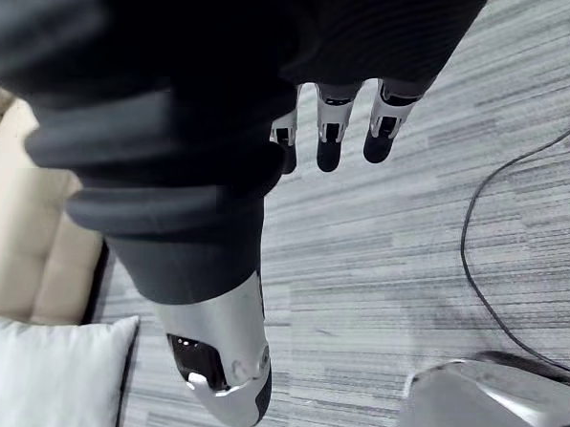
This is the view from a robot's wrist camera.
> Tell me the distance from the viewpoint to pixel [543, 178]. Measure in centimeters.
55.5 centimeters
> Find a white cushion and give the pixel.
[51, 386]
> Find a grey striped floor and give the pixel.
[418, 263]
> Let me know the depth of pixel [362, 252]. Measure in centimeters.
66.5 centimeters
